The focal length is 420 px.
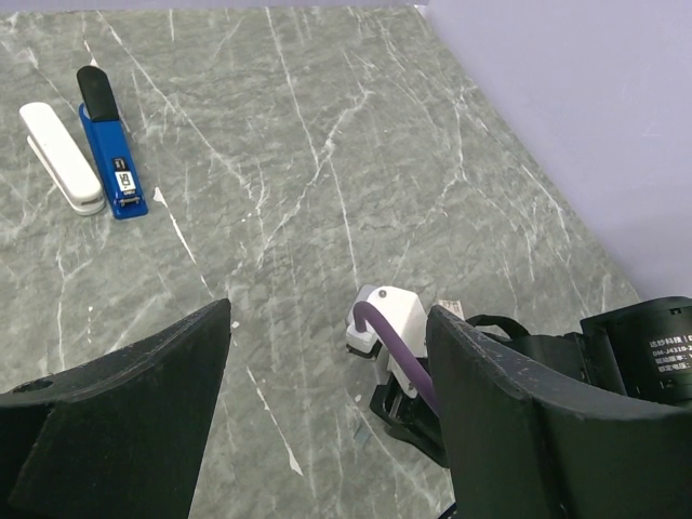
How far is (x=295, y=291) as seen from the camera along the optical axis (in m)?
0.455

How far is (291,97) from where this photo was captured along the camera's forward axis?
23.01 inches

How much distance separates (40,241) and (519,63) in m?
0.757

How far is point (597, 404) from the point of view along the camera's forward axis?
64 mm

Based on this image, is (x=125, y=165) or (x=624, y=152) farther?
(x=624, y=152)

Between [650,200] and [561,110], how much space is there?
20.1 centimetres

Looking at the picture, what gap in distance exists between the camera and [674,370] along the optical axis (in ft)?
0.705

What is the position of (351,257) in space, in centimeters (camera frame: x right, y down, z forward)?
(0.9, -0.5, 50.0)

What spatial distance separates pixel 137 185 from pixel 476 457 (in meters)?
0.416

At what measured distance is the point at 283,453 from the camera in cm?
37.8

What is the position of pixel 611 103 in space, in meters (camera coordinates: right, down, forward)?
(0.408, -0.243, 0.640)

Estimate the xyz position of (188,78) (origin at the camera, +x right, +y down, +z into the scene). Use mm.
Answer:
(-198, -234, 534)

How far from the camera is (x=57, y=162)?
38.1cm

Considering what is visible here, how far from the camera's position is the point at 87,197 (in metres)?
0.385

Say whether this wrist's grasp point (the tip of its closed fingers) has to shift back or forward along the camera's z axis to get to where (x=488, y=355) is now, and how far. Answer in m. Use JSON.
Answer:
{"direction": "back", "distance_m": 0.054}

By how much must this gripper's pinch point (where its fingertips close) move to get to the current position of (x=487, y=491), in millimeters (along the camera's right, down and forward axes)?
(35, 29, -63)

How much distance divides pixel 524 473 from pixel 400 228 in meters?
0.488

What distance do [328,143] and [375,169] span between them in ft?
0.241

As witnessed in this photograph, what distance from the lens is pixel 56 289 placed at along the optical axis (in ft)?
1.221

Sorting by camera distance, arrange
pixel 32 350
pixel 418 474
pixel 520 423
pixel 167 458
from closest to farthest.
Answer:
pixel 520 423 → pixel 167 458 → pixel 32 350 → pixel 418 474

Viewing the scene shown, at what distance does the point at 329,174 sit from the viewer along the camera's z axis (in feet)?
1.789

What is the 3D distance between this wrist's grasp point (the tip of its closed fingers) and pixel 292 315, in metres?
0.298

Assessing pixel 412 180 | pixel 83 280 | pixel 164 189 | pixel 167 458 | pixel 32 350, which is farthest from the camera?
pixel 412 180

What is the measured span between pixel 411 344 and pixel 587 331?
115 mm

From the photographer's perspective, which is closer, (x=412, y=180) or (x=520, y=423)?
(x=520, y=423)

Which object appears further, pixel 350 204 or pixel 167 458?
pixel 350 204

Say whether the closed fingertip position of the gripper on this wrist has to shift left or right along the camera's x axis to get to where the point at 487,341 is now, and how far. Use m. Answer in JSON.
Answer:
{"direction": "right", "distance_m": 0.042}
